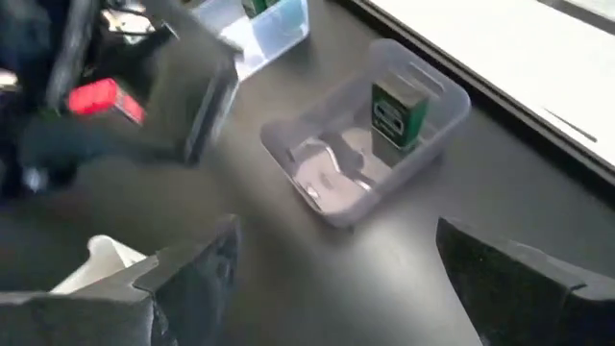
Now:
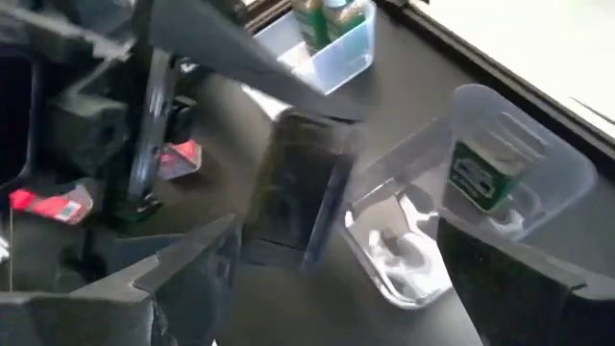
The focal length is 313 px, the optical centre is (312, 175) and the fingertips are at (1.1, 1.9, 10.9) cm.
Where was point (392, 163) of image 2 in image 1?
[324, 116]
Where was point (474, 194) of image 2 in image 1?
[391, 134]
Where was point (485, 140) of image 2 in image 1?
[392, 81]
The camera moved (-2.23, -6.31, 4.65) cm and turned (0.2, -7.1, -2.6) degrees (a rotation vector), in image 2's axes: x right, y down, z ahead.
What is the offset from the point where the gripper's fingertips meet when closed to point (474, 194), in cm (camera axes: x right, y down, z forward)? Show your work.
Match in image 1: (391, 134)
Lens distortion: small
Without the rotation = (391, 134) rotated by (-0.2, 7.1, 2.6) degrees = (436, 138)
Disparity in y = 138 - 194 = -56 px
Pixels from centre = 138 - 175 = -37 px
Depth = (focal length * move down - pixels from centre * move ahead) / disparity = (313 * (-6.31) - (-37) * 4.65) / (-56) = (-1975.03 - (-172.05)) / (-56) = -1802.98 / (-56) = 32.2 cm
Right of the camera = (x - centre x) * depth / focal length = (474 - 312) * 32.2 / 313 = 16.7 cm
Down from the camera = (y - centre y) * depth / focal length = (194 - 175) * 32.2 / 313 = 2.0 cm
From the fingertips = (right, down, depth) - fingertips = (16.7, 2.0, 32.2) - (1.1, 1.9, 10.9) = (15.6, 0.1, 21.3) cm
If I closed now, would that point be between the fingertips? no
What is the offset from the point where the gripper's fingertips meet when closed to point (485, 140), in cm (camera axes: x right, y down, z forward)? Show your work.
Match in image 1: (392, 81)
Lens distortion: small
Without the rotation = (392, 81) rotated by (-0.2, 7.1, 2.6) degrees = (439, 83)
Disparity in y = 83 - 140 = -57 px
Pixels from centre = 83 - 175 = -92 px
Depth = (focal length * move down - pixels from centre * move ahead) / disparity = (313 * (-6.31) - (-92) * 4.65) / (-57) = (-1975.03 - (-427.8)) / (-57) = -1547.23 / (-57) = 27.1 cm
Right of the camera ≈ 15.1 cm
Down from the camera ≈ -3.0 cm
From the fingertips = (right, down, depth) - fingertips = (15.1, -3.0, 27.1) - (1.1, 1.9, 10.9) = (14.0, -4.9, 16.2) cm
If I closed now, would that point be between the fingertips? no
